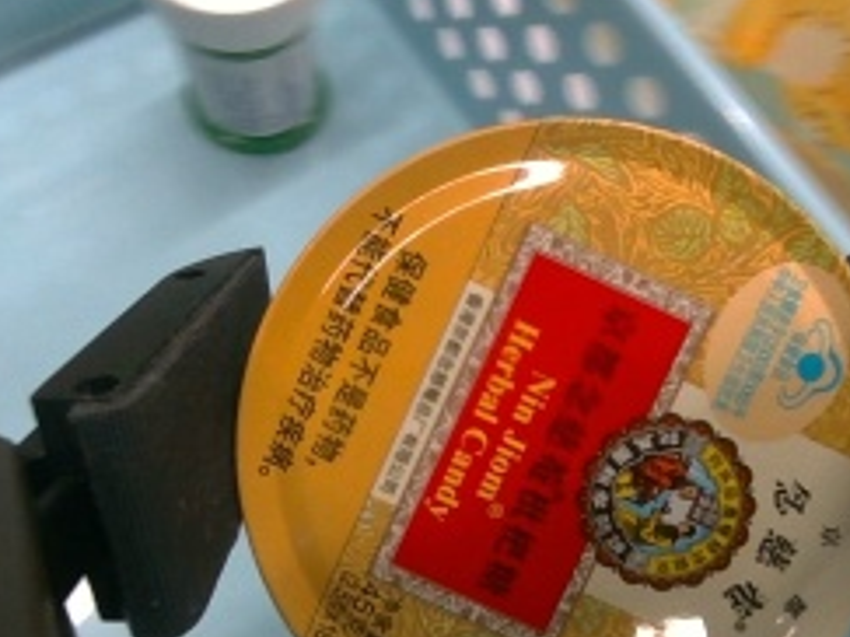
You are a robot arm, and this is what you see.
1. Need to know how long the red label is before moving on.
Approximately 0.033 m.
2. Edge to edge, how wide is the red label?
Approximately 0.013 m.
3. Could you estimate how far the red label is from the camera?
Approximately 0.073 m.
4. Depth to the round yellow candy tin, please.
Approximately 0.073 m.
